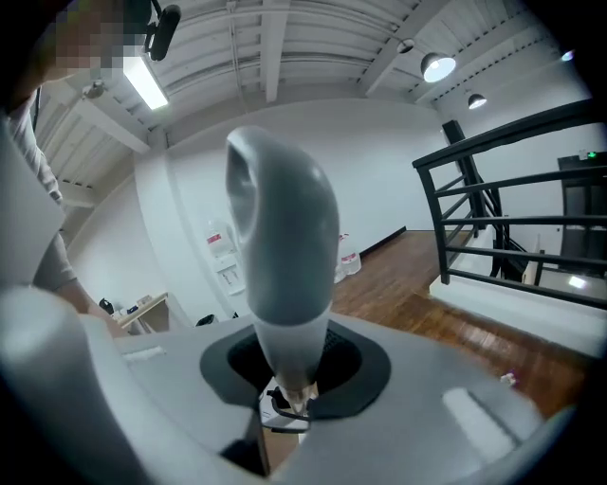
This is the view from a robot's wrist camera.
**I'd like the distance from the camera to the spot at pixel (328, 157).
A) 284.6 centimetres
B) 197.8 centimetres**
B

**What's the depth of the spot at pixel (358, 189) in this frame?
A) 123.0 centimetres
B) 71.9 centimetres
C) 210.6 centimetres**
C

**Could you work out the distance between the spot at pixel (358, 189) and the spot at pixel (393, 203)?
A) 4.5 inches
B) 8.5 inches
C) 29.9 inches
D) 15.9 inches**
C

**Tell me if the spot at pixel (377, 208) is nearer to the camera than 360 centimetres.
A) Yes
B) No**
A

